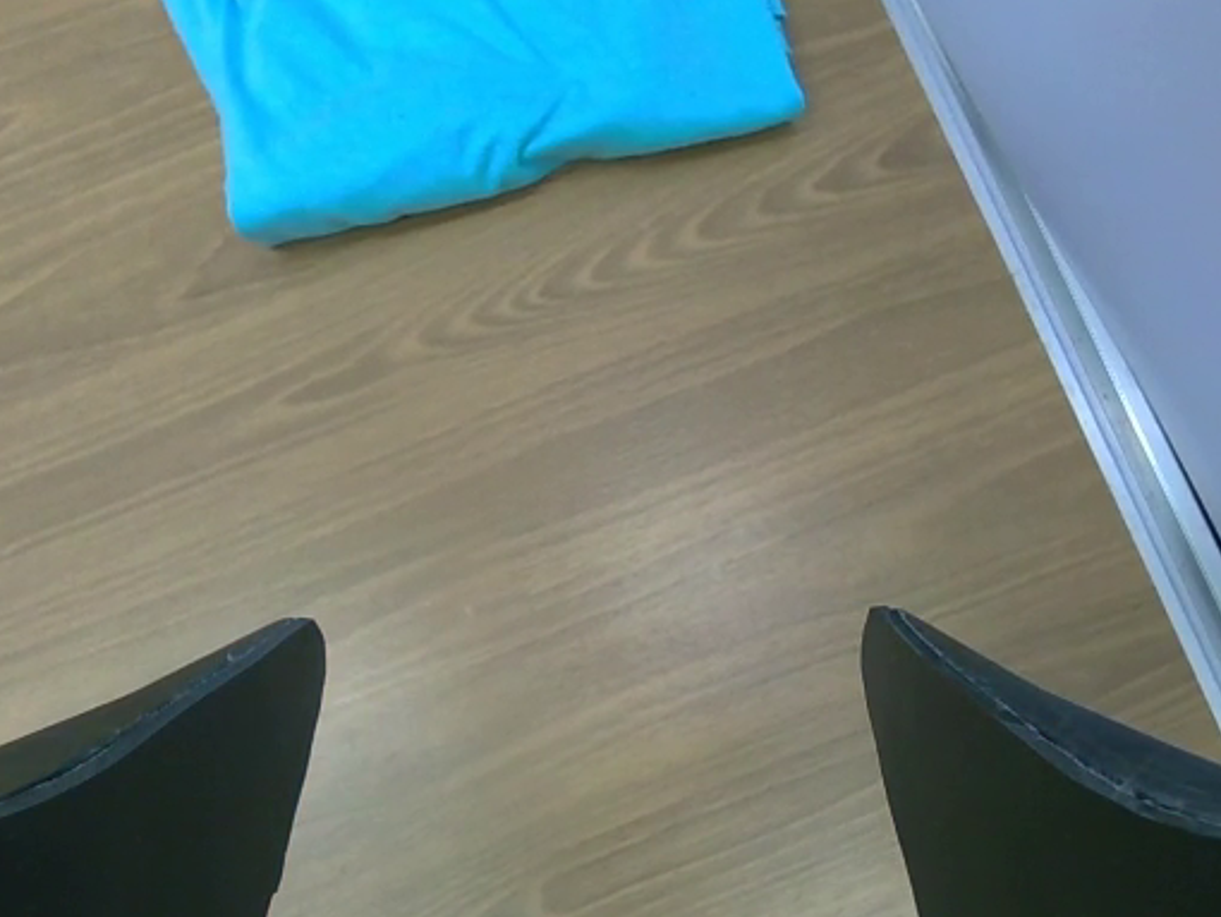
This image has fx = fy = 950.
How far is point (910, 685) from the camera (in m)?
0.127
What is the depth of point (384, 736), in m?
0.344
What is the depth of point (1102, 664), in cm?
33.9
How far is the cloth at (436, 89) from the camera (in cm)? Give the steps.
True span ≈ 23.2 cm
Edges: (207, 89), (798, 89)
Apparent span = 798 - 207 = 591 px
Depth = focal length * true span / apparent span = 950 * 23.2 / 591 = 37.3 cm
